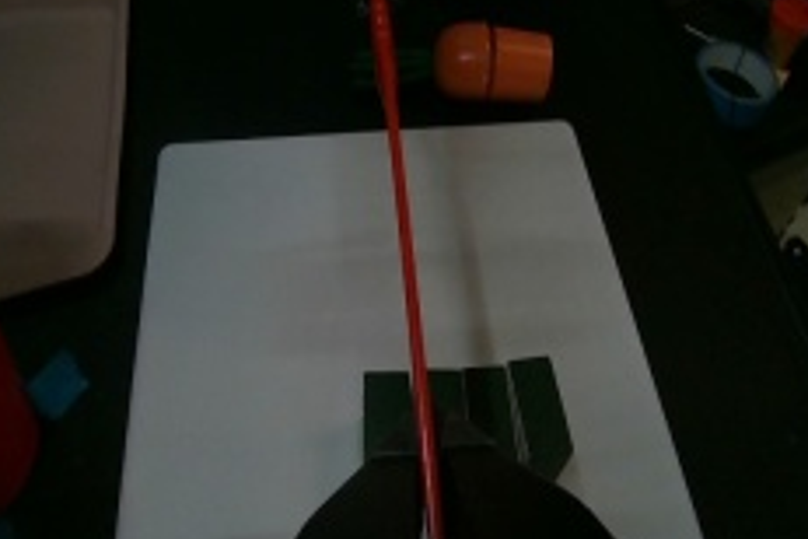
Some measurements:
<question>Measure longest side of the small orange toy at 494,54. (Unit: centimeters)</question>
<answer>7.5 centimeters</answer>
